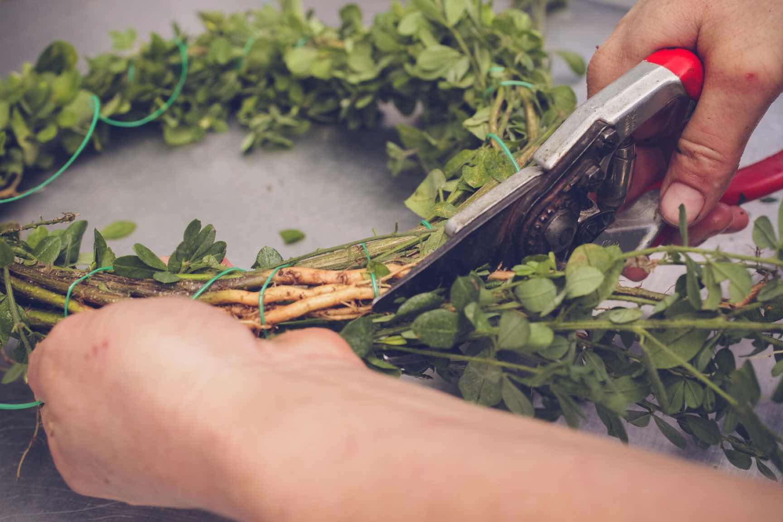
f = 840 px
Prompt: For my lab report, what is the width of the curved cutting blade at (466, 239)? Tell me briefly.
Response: About 2.1 cm.

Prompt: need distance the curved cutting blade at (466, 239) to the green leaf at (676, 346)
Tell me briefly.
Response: Straight line: 8.0 cm.

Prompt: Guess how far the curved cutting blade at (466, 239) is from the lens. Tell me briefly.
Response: Depth: 29.8 cm.

